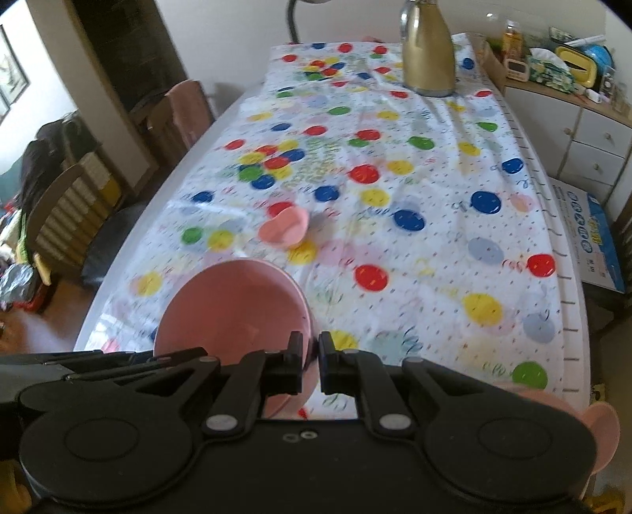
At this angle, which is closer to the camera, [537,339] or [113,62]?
[537,339]

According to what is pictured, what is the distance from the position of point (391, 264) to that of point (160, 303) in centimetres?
33.5

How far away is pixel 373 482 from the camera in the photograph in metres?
0.04

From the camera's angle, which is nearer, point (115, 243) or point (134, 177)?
point (115, 243)

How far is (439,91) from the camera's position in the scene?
0.58 meters

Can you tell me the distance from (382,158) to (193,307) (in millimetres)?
421

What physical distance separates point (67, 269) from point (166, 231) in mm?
1036

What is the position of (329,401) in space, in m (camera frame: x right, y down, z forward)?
(0.020, 0.137, 0.283)

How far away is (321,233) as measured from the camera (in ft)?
1.34

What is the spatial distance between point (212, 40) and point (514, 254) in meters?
1.34

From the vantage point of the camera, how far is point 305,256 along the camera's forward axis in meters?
0.39

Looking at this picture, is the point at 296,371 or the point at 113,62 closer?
the point at 296,371

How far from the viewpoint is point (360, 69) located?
710 millimetres

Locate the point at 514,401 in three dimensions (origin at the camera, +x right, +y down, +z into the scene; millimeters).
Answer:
(51, 33, 55)

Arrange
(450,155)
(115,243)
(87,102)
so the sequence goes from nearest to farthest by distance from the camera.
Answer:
(450,155), (115,243), (87,102)

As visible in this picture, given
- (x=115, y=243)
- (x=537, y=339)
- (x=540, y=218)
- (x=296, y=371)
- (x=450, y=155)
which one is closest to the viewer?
(x=296, y=371)

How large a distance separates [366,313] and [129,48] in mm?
3538

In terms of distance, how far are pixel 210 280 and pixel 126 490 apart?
0.15 metres

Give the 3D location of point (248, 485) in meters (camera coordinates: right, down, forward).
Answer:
(-0.011, 0.037, 0.040)

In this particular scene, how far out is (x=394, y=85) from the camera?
2.061ft

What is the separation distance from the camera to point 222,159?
1.922ft

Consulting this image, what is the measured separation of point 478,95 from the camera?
0.55 meters

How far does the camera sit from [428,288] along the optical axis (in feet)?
1.09
